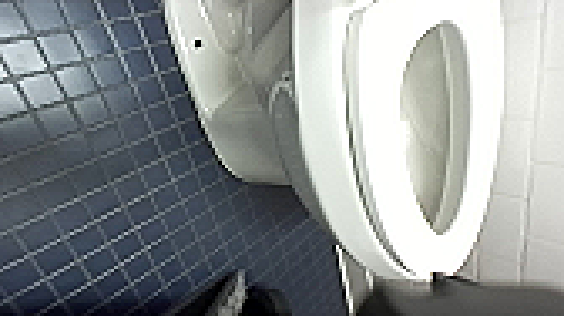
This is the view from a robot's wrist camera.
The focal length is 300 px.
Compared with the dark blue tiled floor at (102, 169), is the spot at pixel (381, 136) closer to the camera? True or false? true
